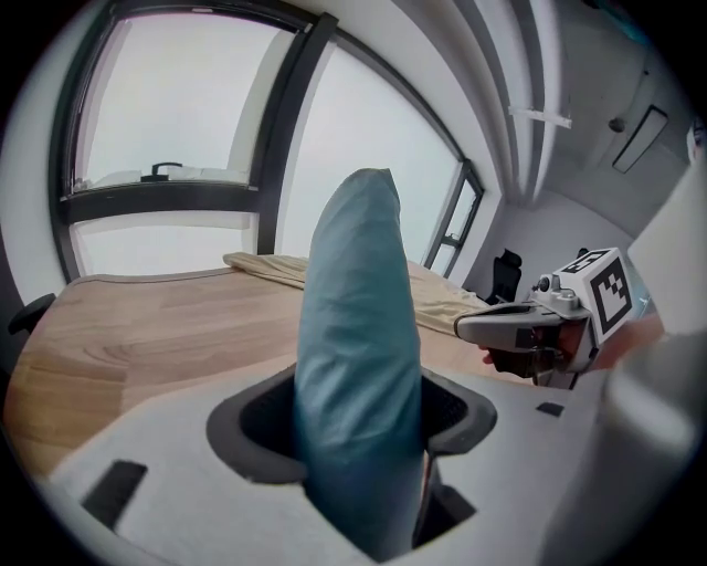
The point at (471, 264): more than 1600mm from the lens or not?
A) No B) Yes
B
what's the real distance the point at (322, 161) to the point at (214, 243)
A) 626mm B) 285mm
A
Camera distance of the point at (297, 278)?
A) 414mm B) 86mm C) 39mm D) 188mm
A
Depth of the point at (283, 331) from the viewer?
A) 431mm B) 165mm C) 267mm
C
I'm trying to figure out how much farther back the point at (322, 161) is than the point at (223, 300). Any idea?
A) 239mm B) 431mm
B
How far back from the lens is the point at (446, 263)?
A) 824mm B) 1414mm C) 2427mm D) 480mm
C
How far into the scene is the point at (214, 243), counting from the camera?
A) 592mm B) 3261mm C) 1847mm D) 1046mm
A
